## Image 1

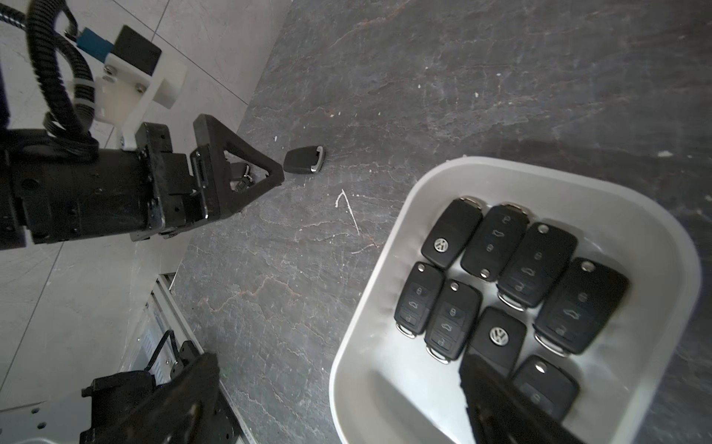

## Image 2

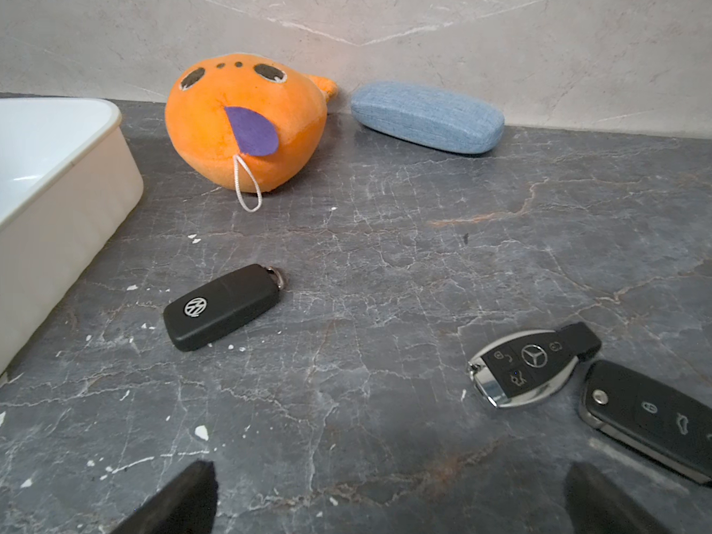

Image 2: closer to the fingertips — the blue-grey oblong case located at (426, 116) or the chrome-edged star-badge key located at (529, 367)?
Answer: the chrome-edged star-badge key
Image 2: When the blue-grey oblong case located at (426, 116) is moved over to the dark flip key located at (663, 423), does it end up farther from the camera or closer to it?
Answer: closer
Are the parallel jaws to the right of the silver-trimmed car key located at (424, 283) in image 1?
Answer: no
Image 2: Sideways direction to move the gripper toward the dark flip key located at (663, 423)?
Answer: right
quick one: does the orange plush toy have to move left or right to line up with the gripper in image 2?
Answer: right
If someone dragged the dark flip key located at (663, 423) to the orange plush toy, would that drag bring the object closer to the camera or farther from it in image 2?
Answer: farther
